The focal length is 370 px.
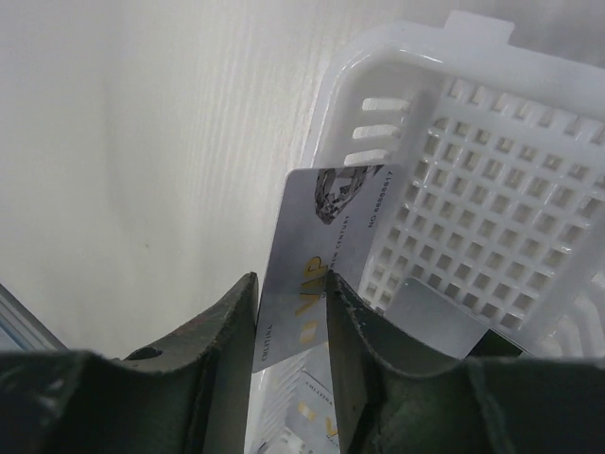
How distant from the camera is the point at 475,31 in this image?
0.11m

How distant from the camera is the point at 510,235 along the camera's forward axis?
0.419 feet

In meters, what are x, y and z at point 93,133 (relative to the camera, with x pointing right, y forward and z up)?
(-0.139, 0.243, 0.064)

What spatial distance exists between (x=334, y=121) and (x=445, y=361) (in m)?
0.11

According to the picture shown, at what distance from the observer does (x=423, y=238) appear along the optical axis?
14.5 centimetres

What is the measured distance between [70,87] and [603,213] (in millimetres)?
289

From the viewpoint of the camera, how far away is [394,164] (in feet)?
0.45

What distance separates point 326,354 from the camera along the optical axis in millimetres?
196

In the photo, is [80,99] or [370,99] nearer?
[370,99]

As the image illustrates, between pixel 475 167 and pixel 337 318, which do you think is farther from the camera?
pixel 475 167

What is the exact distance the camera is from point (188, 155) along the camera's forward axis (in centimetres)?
20.0

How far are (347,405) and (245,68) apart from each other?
141mm

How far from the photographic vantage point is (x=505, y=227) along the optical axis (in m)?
0.13

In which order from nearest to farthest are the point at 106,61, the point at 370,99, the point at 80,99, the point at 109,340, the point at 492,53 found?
1. the point at 492,53
2. the point at 370,99
3. the point at 106,61
4. the point at 80,99
5. the point at 109,340

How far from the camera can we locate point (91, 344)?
36.8cm

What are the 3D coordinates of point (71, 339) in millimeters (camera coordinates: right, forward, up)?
(-247, 391, -116)

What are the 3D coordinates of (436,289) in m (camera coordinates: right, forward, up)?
(0.054, 0.150, -0.024)

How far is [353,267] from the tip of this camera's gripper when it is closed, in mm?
25

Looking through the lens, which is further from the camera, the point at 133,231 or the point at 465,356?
the point at 133,231

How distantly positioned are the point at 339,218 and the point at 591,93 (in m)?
0.08

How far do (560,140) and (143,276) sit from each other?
25.8cm

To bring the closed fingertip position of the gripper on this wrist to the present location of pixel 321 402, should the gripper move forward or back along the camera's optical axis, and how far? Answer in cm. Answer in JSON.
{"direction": "forward", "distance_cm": 6.2}

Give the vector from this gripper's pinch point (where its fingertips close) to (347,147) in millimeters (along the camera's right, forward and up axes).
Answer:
(22, 1, 54)

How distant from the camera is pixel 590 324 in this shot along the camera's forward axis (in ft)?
0.41

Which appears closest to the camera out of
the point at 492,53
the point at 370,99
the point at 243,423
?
the point at 243,423

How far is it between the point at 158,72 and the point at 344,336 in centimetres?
17.2

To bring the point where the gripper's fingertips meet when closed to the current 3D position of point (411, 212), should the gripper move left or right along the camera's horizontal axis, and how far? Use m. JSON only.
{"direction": "right", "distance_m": 0.046}
